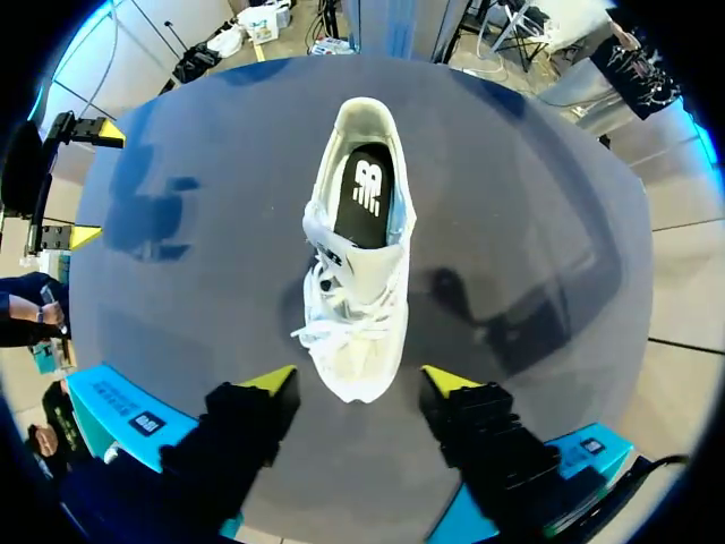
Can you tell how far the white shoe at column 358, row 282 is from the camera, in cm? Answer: about 17.0 centimeters
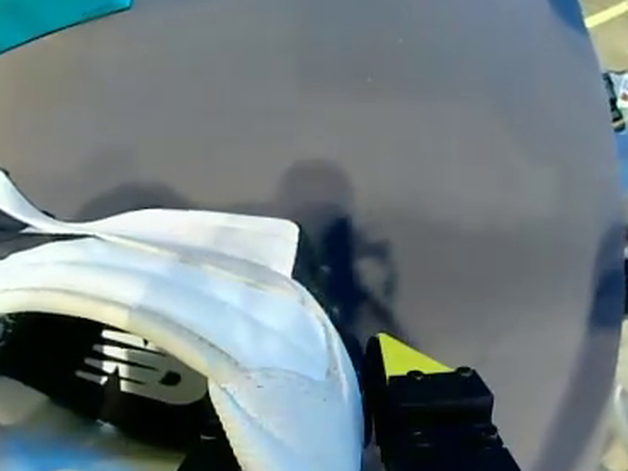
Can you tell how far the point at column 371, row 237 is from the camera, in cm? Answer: about 35.3 centimeters
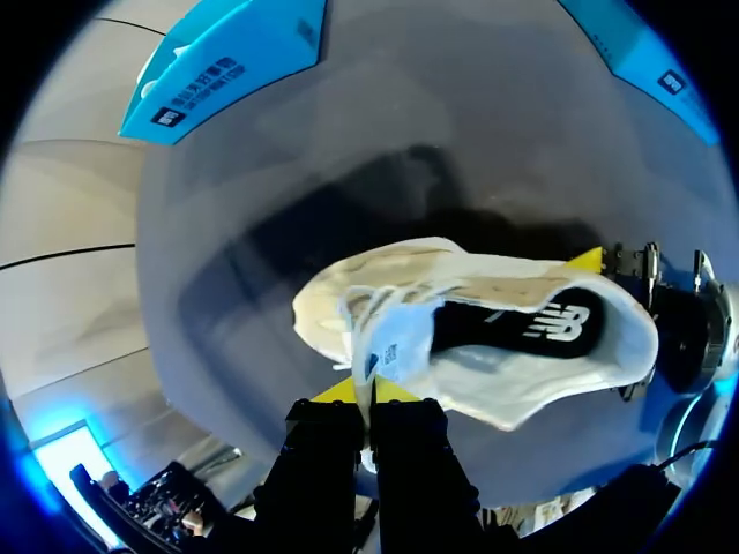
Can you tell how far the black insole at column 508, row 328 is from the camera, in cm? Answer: about 16.3 centimeters
